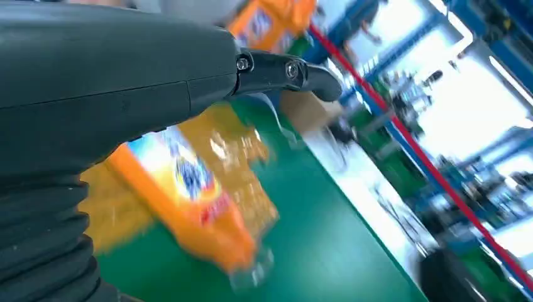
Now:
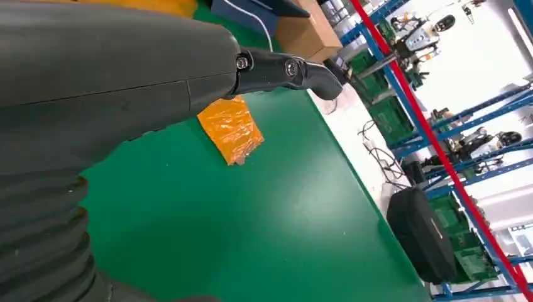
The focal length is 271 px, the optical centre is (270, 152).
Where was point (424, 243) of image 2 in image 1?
out of view
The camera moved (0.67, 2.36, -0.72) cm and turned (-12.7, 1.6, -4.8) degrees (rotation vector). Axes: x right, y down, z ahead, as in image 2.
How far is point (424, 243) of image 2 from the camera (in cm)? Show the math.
Same point in image 1: out of view, so can't triangulate
Estimated depth ≈ 82.7 cm
